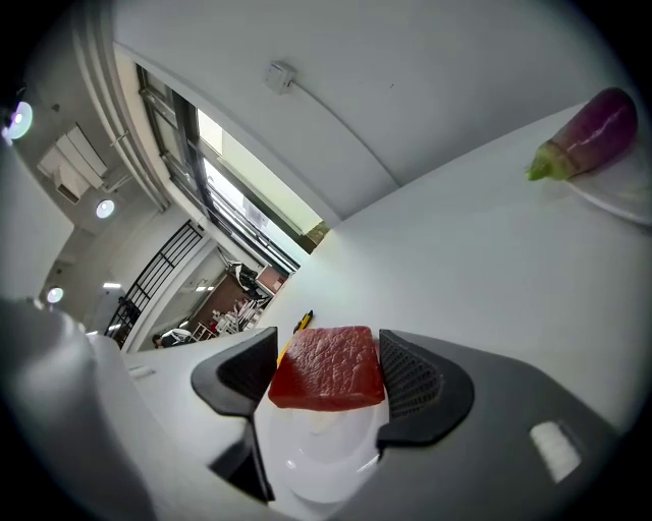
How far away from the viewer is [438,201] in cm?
18.7

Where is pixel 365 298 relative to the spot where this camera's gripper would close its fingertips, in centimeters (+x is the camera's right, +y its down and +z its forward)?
(5.2, -0.2, 6.6)

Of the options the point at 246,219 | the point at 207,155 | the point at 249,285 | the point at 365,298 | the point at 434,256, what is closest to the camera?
the point at 434,256

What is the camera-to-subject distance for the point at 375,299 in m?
0.158

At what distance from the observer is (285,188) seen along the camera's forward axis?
124.0cm

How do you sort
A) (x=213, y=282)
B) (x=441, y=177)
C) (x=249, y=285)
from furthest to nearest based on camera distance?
(x=213, y=282)
(x=249, y=285)
(x=441, y=177)

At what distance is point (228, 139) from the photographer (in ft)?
3.443

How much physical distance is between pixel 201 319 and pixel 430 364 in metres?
5.761

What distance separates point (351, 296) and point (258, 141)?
71.7 centimetres

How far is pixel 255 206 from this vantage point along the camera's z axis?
166.1 centimetres

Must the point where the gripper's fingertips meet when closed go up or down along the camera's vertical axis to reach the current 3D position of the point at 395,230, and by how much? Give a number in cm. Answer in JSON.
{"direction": "up", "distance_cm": 9.2}

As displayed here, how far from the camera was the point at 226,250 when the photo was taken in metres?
3.614

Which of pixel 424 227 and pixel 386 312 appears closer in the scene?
pixel 386 312

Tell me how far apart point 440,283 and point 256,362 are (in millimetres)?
143

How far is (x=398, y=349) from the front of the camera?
0.074m

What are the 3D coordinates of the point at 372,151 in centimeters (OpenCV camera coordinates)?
(13.3, -30.3, 39.0)

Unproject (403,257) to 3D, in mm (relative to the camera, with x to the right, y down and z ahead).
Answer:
(91, 4, 170)

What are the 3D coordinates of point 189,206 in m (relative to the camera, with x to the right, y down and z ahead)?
(-3.545, -1.270, 3.117)

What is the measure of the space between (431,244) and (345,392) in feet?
0.507

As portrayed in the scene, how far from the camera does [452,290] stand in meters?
0.094

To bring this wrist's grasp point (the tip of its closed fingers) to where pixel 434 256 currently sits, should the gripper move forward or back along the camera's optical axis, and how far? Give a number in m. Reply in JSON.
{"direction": "forward", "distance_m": 0.025}

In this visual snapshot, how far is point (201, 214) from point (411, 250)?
4642 millimetres

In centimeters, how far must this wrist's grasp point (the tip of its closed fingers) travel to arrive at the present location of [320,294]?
17.2

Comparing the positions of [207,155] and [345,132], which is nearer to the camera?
[345,132]

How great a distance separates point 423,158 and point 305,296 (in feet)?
1.513

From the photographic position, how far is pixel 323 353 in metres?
0.094

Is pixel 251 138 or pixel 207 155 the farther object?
pixel 207 155
